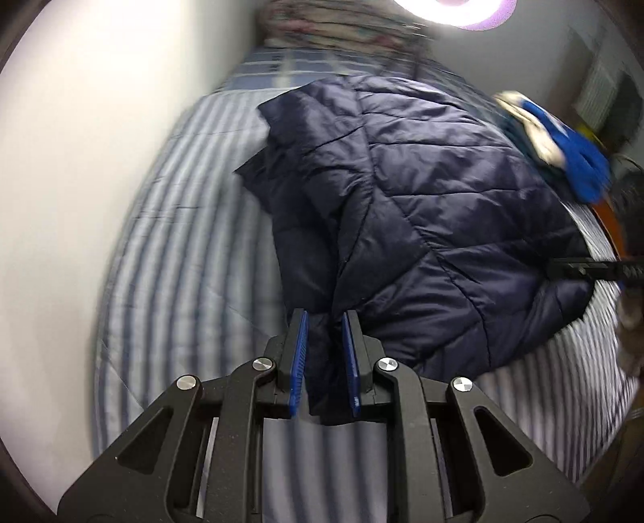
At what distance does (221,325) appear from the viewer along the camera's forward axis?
163 mm

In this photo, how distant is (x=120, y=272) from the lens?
0.167 m

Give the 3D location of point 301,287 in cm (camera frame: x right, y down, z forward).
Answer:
(-1.2, 1.9, 14.3)

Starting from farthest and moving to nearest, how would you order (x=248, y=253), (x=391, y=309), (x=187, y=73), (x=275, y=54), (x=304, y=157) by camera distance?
1. (x=275, y=54)
2. (x=187, y=73)
3. (x=248, y=253)
4. (x=304, y=157)
5. (x=391, y=309)

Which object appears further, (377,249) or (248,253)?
(248,253)

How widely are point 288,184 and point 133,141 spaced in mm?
230

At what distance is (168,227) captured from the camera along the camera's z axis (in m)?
0.203

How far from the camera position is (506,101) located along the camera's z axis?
15.08 inches

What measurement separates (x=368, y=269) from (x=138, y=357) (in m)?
0.174

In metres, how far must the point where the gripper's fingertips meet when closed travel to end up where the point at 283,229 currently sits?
0.068

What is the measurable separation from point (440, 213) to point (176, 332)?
0.198 meters

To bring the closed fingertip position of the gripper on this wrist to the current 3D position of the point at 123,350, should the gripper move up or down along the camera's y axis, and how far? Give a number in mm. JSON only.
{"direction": "down", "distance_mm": 38}

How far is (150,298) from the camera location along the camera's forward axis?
0.162m

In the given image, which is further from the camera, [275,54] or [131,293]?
[275,54]

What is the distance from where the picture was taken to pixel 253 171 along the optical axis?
238 millimetres

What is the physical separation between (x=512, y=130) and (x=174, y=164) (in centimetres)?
69.3

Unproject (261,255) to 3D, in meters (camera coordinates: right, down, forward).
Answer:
(-0.049, 0.000, 0.196)

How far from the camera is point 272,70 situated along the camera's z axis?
52.8cm

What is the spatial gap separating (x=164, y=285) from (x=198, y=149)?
19.3 centimetres

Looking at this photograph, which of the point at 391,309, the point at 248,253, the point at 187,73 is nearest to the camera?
the point at 391,309

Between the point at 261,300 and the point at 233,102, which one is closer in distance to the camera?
the point at 261,300

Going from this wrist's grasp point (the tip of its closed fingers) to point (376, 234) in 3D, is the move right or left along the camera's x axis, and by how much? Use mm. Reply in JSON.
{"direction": "right", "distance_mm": 29}

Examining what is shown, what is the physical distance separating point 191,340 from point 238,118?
0.313 meters

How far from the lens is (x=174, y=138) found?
28.3 centimetres

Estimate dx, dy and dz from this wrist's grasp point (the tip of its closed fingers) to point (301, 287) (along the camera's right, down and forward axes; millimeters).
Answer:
(-12, -16, 13)

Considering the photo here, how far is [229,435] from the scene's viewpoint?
0.132 feet

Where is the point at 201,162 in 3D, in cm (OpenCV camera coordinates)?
(-14.7, -11.3, 25.9)
